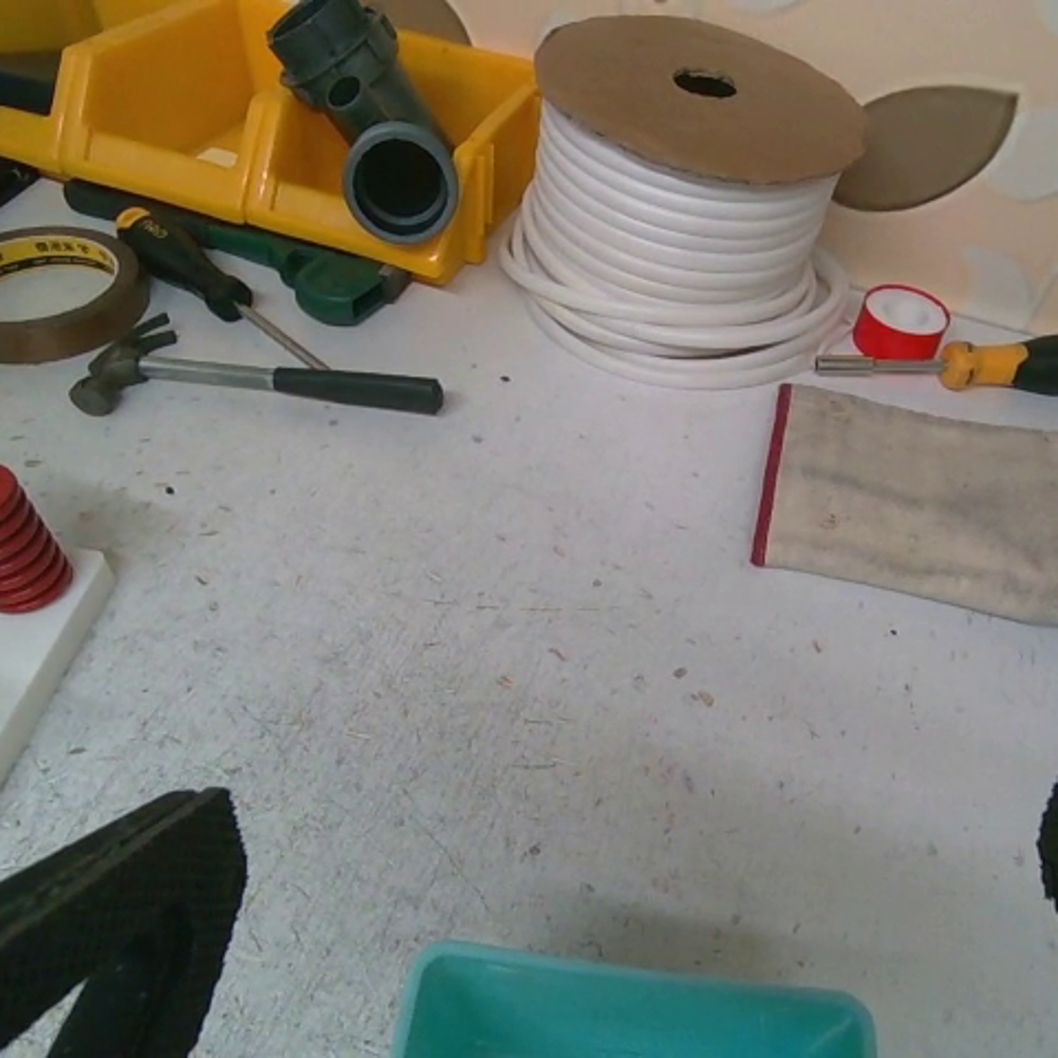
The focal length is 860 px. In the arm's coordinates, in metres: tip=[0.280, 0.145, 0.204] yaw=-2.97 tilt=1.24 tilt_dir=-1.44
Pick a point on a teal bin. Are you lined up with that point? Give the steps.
Teal bin: at (481, 1001)
Going straight down, the gripper lands: below the picture
Gap right in the picture: about -0.020 m
Gap up in the picture: about 0.019 m
Picture right, in the arm's axes = (cos(yaw), sin(yaw)) = (cos(-2.97), sin(-2.97)) = (-0.985, -0.171)
Picture up, in the arm's axes = (-sin(yaw), cos(yaw)) = (0.171, -0.985)
Move = gap right * picture right + gap up * picture up = -0.020 * (-0.985, -0.171) + 0.019 * (0.171, -0.985) = (0.023, -0.015) m
Target = tip + move = (0.280, 0.145) + (0.023, -0.015) = (0.303, 0.130) m
Length of the move = sqrt(0.023^2 + (-0.015)^2) = 0.027 m
Lined up (within 0.02 m)? 0.027 >= 0.02, so no
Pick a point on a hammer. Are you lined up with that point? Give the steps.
Hammer: at (124, 364)
Going straight down, the gripper lands: below the picture
Gap right in the picture: about -0.223 m
Gap up in the picture: about 0.288 m
Picture right, in the arm's axes = (cos(yaw), sin(yaw)) = (cos(-2.97), sin(-2.97)) = (-0.985, -0.171)
Picture up, in the arm's axes = (-sin(yaw), cos(yaw)) = (0.171, -0.985)
Move = gap right * picture right + gap up * picture up = -0.223 * (-0.985, -0.171) + 0.288 * (0.171, -0.985) = (0.269, -0.246) m
Target = tip + move = (0.280, 0.145) + (0.269, -0.246) = (0.549, -0.101) m
Length of the move = sqrt(0.269^2 + (-0.246)^2) = 0.365 m
Lined up (within 0.02 m)? 0.365 >= 0.02, so no
